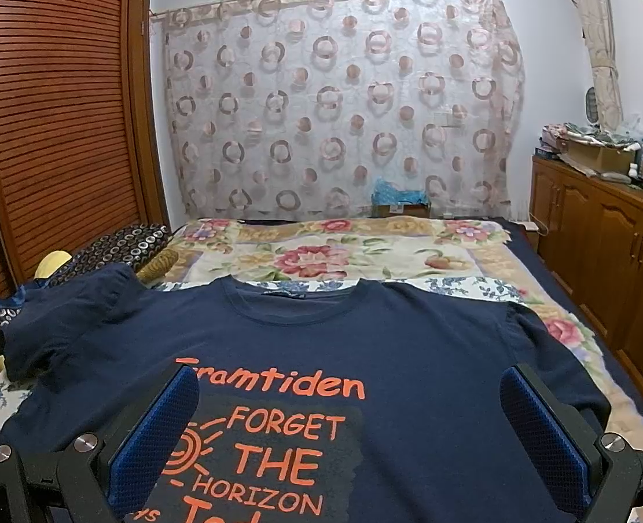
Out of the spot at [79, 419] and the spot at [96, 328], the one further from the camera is the spot at [96, 328].
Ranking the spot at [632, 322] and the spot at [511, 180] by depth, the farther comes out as the spot at [511, 180].
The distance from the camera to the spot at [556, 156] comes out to 65.1 in.
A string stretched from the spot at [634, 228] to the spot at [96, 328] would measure 62.7 in.
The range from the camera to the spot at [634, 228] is 38.6 in.
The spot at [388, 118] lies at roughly 78.0 in from the camera.
